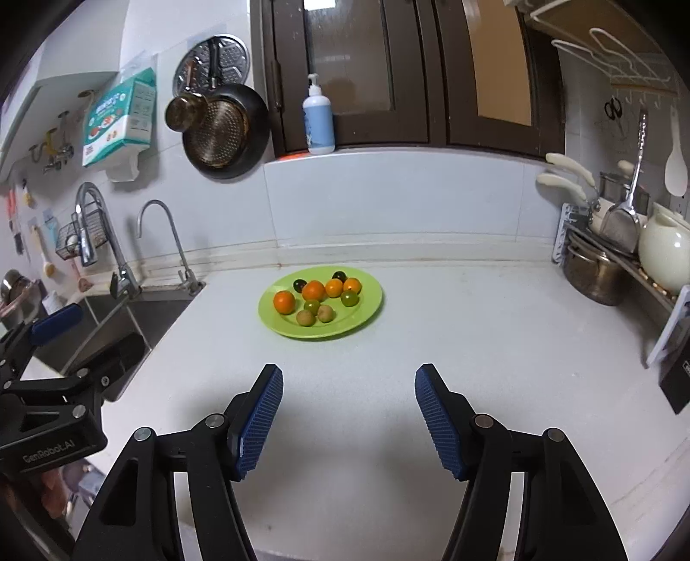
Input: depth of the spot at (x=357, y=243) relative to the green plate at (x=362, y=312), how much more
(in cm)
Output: 16.8 centimeters
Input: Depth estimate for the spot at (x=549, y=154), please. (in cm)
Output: 37.8 centimeters
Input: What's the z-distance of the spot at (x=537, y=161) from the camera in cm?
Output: 47.6 centimeters
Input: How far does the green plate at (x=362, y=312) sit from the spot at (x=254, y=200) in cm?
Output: 36.5 centimeters
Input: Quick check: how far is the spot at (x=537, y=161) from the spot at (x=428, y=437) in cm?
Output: 66.8 centimeters
